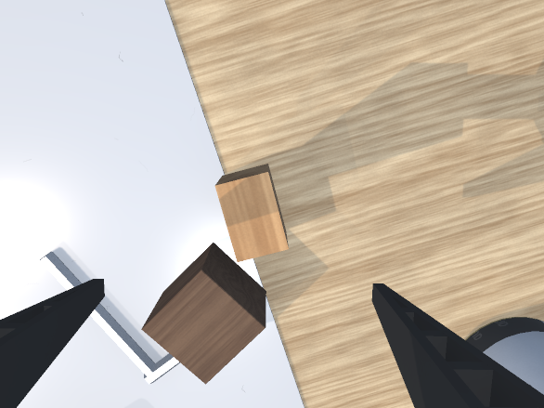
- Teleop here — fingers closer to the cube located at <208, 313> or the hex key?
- the cube
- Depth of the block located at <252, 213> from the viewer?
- 18.2 centimeters
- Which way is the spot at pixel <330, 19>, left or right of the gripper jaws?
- right
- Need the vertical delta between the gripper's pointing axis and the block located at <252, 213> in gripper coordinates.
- up by 2.0 centimeters
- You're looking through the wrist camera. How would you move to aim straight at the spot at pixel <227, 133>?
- left by 1.1 centimeters; up by 5.4 centimeters
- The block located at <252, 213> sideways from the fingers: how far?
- right by 0.3 centimeters
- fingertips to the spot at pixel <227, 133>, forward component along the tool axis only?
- 6.8 centimeters
